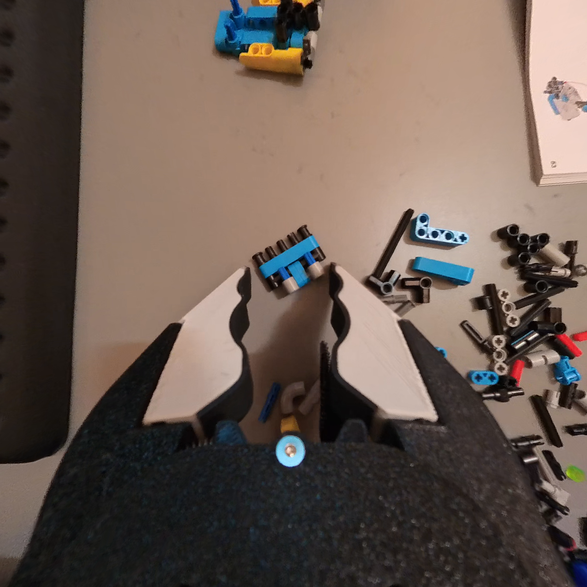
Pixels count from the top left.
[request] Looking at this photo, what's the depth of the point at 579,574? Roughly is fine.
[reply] Depth: 139 millimetres.
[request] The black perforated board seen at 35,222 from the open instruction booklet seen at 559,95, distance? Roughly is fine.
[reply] Best guess: 324 millimetres.
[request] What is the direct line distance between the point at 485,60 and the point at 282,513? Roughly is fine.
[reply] Estimated: 251 millimetres.
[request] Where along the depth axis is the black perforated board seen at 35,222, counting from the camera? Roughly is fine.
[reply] Roughly 141 millimetres from the viewpoint.
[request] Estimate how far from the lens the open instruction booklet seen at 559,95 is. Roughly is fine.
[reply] 153 millimetres or so.
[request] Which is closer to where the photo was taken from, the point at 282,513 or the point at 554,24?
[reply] The point at 282,513, by the look of it.
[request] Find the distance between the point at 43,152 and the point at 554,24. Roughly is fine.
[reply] Roughly 316 millimetres.
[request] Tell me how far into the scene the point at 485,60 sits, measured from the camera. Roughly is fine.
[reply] Approximately 157 millimetres.
